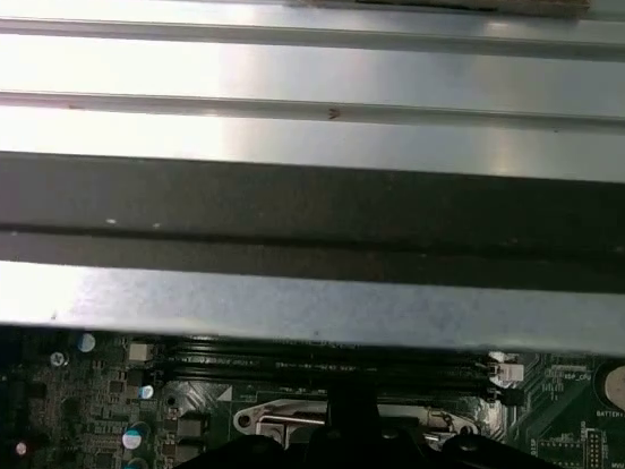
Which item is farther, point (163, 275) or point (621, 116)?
point (621, 116)

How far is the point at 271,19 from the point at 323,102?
52 mm

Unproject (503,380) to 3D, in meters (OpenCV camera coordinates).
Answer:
(0.075, 0.057, 0.175)

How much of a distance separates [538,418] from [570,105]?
0.506 feet

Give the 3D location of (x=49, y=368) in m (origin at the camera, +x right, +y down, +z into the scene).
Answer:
(-0.113, 0.058, 0.195)

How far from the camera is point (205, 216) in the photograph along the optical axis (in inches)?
2.22

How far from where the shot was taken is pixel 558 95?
0.227 metres

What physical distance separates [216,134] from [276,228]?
187 mm

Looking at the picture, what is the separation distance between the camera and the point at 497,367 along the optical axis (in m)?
0.177

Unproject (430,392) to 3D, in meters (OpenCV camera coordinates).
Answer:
(0.050, 0.067, 0.188)

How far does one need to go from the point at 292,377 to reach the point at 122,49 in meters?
0.187

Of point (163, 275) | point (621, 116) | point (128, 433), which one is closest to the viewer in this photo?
point (163, 275)

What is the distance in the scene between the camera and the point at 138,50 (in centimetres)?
23.4

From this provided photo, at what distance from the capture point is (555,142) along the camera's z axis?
8.83 inches

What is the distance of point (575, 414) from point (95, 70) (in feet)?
0.920

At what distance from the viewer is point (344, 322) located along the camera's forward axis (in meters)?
0.055

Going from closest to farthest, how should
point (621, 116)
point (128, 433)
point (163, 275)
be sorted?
point (163, 275)
point (128, 433)
point (621, 116)

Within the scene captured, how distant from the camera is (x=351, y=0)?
233mm

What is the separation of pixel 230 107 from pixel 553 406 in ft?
0.678

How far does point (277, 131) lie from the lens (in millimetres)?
231

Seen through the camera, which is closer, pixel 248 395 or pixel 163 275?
pixel 163 275

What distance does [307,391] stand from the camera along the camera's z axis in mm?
191

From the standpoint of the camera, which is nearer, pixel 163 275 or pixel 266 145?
pixel 163 275
